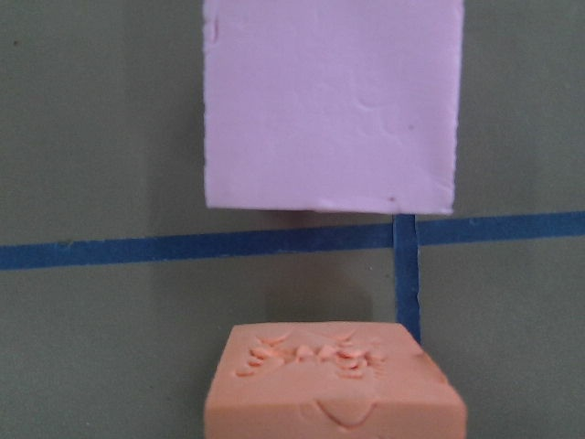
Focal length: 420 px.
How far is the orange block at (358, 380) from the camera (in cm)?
11.3
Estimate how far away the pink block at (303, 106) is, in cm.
10.2
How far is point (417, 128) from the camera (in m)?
0.104
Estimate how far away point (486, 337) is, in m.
0.172
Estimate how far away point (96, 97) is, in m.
0.160
